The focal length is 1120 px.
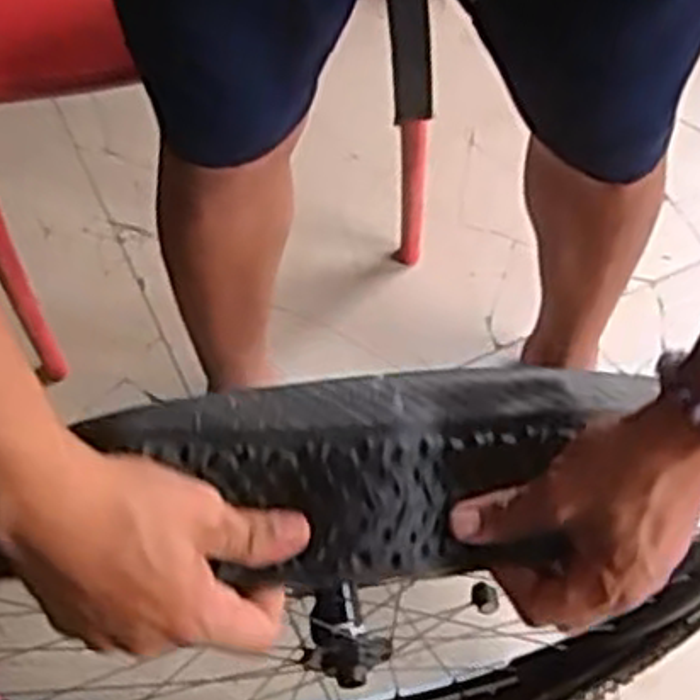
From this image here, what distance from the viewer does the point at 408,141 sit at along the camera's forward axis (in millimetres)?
1119

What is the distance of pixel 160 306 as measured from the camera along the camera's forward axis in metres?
1.26

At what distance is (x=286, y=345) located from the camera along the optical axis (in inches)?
49.33

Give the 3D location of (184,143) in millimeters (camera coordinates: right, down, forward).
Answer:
(-112, -139, 757)

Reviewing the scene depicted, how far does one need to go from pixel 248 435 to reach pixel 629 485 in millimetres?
177

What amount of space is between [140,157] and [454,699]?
29.61 inches

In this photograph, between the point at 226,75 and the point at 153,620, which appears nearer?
the point at 153,620

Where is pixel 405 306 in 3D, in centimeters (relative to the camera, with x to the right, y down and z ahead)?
(6.2, -4.9, 126.2)

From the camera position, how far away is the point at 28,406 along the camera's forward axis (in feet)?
1.44

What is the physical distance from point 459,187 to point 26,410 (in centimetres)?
94.6

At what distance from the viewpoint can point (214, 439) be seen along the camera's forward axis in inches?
21.07

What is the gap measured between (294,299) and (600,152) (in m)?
0.55

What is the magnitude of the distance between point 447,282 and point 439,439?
2.460ft

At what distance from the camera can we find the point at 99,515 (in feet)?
1.50

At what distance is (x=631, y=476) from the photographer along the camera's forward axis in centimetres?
50.0

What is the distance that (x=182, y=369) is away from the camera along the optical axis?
1218mm

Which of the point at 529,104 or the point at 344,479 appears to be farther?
the point at 529,104

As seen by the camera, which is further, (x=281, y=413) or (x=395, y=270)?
(x=395, y=270)

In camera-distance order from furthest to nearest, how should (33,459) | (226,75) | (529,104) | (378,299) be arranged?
1. (378,299)
2. (529,104)
3. (226,75)
4. (33,459)

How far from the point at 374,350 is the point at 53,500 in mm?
825

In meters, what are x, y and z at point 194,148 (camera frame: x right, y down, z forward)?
(-0.105, -0.135, 0.754)

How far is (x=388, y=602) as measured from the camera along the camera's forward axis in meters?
0.74

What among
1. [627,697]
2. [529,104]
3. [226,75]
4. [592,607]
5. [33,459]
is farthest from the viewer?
[627,697]
